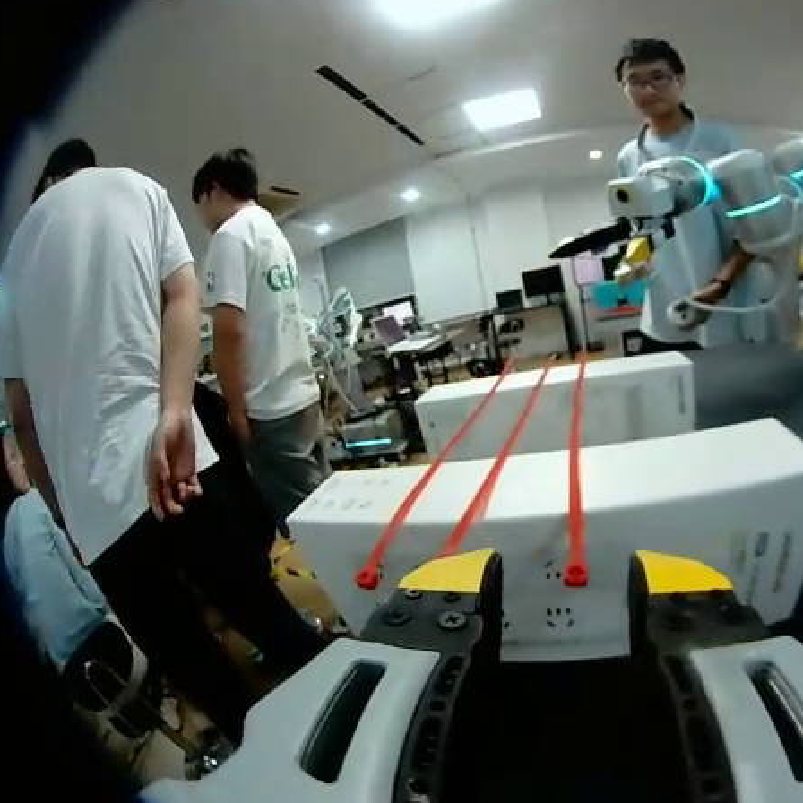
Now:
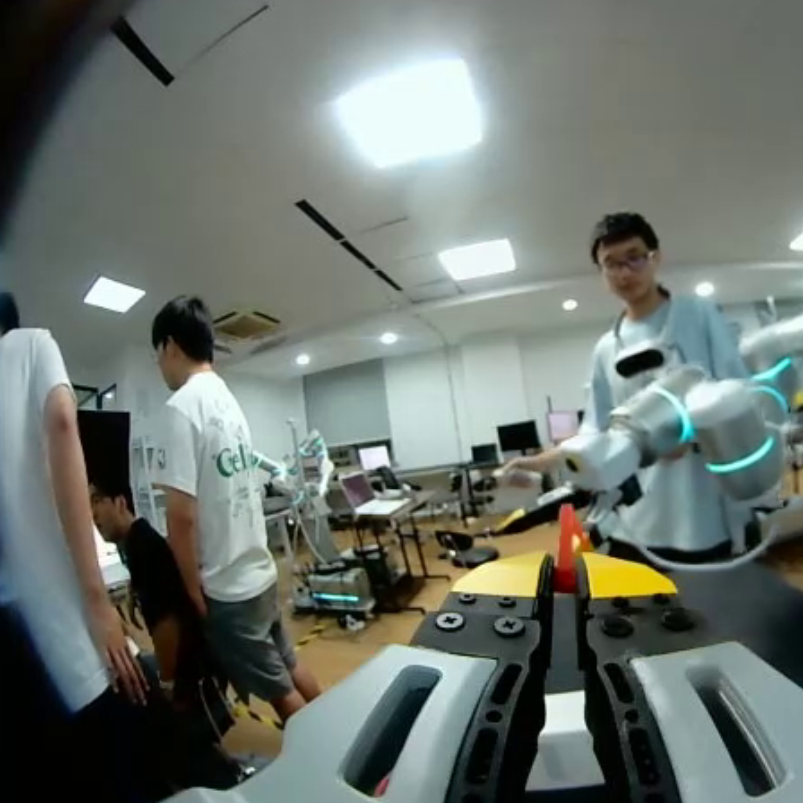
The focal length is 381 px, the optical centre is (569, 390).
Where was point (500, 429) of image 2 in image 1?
[525, 275]
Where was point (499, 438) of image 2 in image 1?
[523, 284]
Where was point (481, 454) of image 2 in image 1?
[506, 300]
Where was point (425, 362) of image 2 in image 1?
[448, 218]
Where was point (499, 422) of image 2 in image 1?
[523, 268]
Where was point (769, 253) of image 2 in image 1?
[800, 124]
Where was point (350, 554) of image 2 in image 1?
[381, 401]
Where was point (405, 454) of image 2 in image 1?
[429, 308]
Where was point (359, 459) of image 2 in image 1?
[384, 318]
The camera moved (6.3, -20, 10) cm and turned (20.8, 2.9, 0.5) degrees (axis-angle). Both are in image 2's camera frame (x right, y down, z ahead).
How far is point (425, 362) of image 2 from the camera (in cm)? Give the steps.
Match in image 1: (448, 218)
Lens distortion: too large to triangulate
Estimated depth: about 488.8 cm
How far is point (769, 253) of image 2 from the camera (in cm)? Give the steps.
Match in image 1: (800, 124)
Lens distortion: too large to triangulate
Estimated depth: about 377.9 cm
